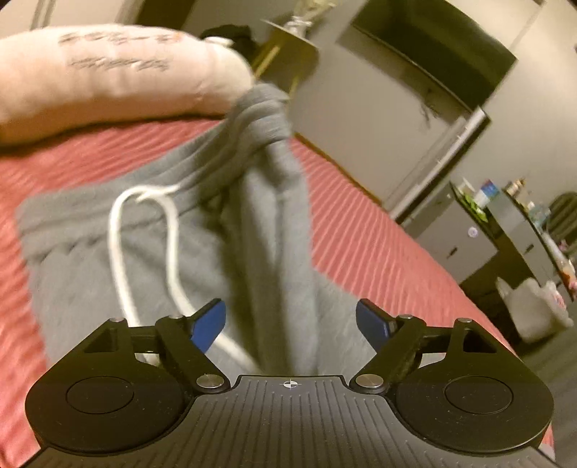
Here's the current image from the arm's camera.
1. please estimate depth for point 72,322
12 cm
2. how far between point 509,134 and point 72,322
199 cm
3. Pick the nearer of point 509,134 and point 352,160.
point 509,134
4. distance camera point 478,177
140 cm
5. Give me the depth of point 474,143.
124 cm
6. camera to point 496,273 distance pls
127 cm
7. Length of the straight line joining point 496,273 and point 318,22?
211 cm
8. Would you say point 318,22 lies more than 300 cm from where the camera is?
no
